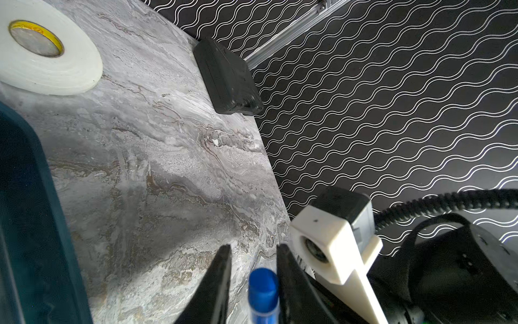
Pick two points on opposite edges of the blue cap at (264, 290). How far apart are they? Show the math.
Actual size ≈ 1.2 cm
Edges: (248, 290), (277, 290)
Size in the image = 277 - 248 = 29 px
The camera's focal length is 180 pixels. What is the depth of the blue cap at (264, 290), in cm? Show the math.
Depth = focal length · actual size / size in the image = 180 · 1.2 / 29 = 7.4 cm
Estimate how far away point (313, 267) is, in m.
0.12
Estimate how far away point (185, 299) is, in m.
0.26
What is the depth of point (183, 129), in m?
0.37
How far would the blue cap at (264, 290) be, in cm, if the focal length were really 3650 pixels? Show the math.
Depth = focal length · actual size / size in the image = 3650 · 1.2 / 29 = 151.0 cm
